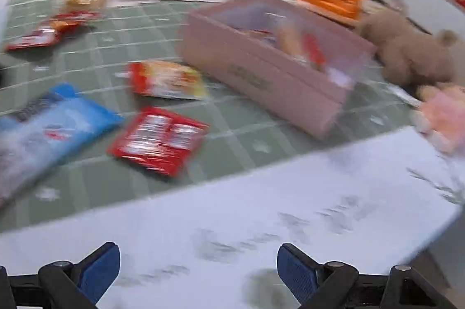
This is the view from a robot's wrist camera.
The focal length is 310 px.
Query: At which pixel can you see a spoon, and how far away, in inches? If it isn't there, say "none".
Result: none
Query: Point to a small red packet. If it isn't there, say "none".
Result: (x=159, y=140)
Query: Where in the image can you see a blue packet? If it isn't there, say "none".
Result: (x=49, y=127)
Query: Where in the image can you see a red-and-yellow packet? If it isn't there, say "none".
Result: (x=167, y=78)
